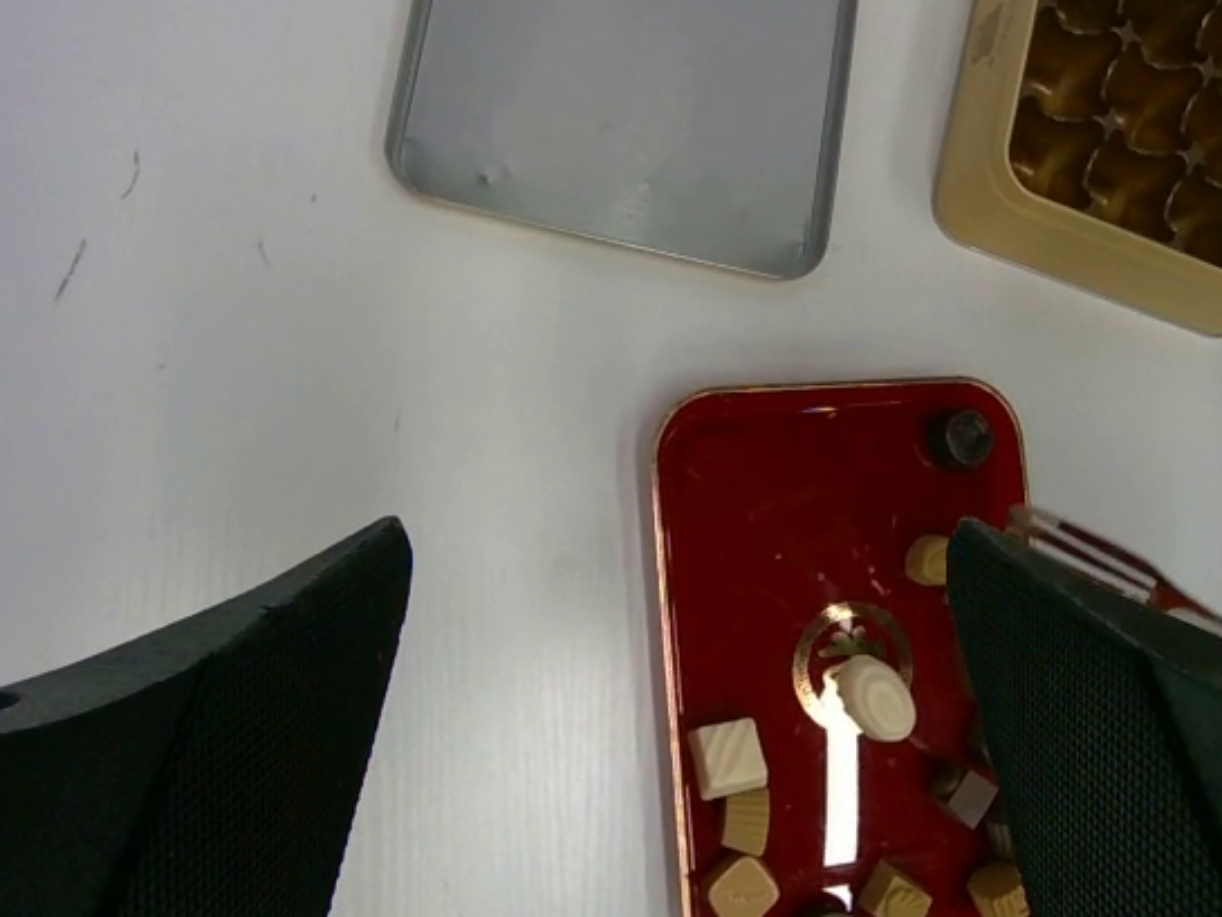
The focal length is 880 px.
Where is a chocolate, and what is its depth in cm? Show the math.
Position in the image: (727, 756)
Edges: (720, 722), (736, 794)
Size in pixels = √((736 − 720)² + (794 − 722)²) = 74 px
True size ≈ 2.7 cm
Distance = focal length × true size ÷ size in pixels = 880 × 2.7 ÷ 74 = 32.1 cm
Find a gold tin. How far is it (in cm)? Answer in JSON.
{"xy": [980, 146], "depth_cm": 37.4}
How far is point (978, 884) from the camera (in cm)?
36.7
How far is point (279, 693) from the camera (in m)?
0.102
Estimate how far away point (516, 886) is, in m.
0.334
